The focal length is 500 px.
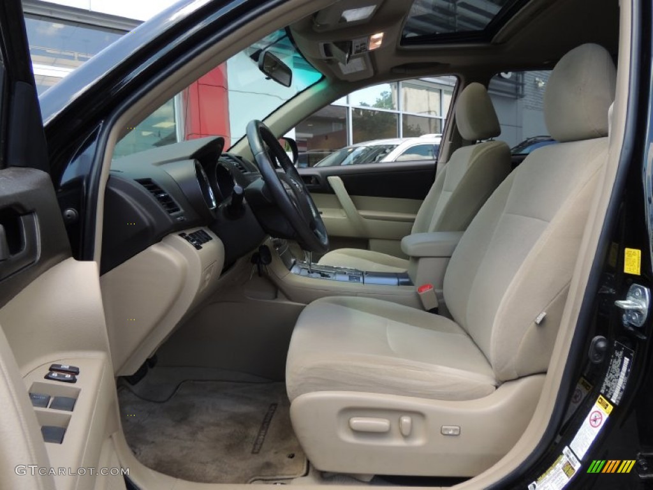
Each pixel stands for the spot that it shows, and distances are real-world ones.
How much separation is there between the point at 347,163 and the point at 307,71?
3.08ft

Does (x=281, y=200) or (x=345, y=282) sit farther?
(x=345, y=282)

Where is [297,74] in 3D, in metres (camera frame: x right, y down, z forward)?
(-0.15, -0.90, 2.63)

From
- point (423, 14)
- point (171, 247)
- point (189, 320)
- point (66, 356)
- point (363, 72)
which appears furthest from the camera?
point (363, 72)

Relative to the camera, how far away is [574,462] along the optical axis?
991 millimetres

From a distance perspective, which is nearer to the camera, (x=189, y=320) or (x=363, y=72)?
(x=189, y=320)

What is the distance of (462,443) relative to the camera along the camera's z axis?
1112mm

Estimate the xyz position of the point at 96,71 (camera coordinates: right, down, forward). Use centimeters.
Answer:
(-45, -34, 98)

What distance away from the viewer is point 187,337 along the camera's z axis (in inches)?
73.0

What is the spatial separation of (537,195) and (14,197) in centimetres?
118

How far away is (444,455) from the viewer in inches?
44.0

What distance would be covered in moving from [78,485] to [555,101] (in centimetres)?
133

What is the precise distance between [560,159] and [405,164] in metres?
2.05

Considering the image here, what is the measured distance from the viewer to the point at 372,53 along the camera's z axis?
2502 millimetres

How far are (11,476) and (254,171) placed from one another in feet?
5.15

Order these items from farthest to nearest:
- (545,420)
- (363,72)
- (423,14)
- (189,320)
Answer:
(363,72), (423,14), (189,320), (545,420)

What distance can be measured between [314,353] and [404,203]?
224 centimetres

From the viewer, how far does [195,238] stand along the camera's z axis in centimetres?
137

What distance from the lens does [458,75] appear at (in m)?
2.96

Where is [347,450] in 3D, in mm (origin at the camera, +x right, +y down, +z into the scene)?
(49, 469, 1133)

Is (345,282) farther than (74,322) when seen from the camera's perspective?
Yes

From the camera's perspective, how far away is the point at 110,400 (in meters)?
0.93

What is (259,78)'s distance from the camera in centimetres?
253
